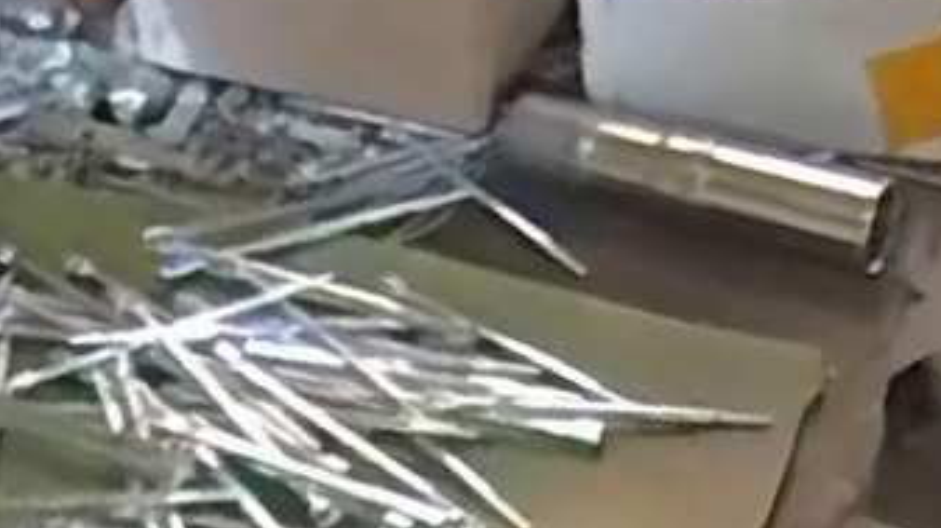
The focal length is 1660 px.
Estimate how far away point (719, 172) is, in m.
0.50
